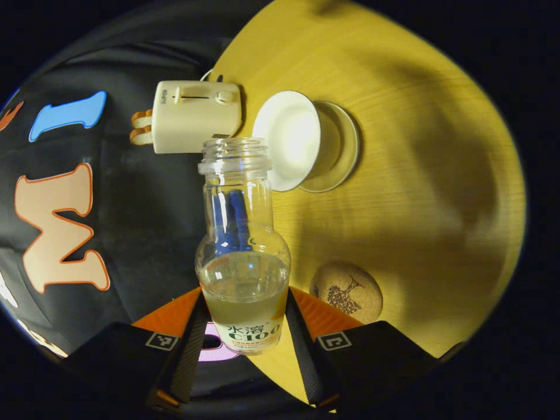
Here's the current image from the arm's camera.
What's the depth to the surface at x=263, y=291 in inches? 3.6
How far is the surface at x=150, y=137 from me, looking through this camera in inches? 10.6
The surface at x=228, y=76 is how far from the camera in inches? 13.0
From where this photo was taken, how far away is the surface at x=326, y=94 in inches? 5.8
